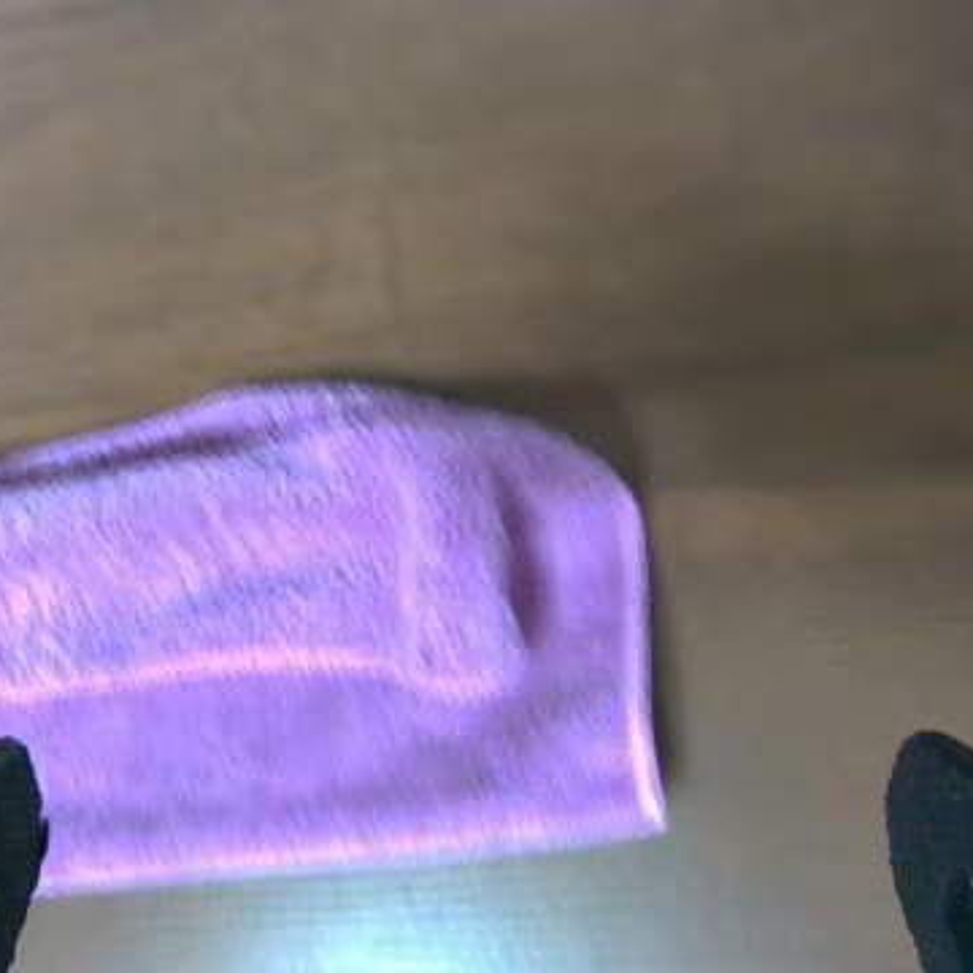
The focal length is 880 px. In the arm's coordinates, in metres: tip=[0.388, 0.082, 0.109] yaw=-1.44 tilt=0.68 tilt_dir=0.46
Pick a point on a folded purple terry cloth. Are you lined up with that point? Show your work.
Folded purple terry cloth: at (136, 650)
Where the gripper would land if it went straight down: (580, 733)
Error right in the image: about -0.114 m
Error up in the image: about 0.019 m
Image right, in the arm's axes = (cos(yaw), sin(yaw)) = (cos(-1.44), sin(-1.44)) = (0.130, -0.991)
Image up, in the arm's axes = (-sin(yaw), cos(yaw)) = (0.991, 0.130)
Move = error right * image right + error up * image up = -0.114 * (0.130, -0.991) + 0.019 * (0.991, 0.130) = (0.004, 0.115) m
Target = tip + move = (0.388, 0.082) + (0.004, 0.115) = (0.392, 0.197) m
Length of the move = sqrt(0.004^2 + 0.115^2) = 0.115 m
Lined up (within 0.02 m)? 0.115 >= 0.02, so no
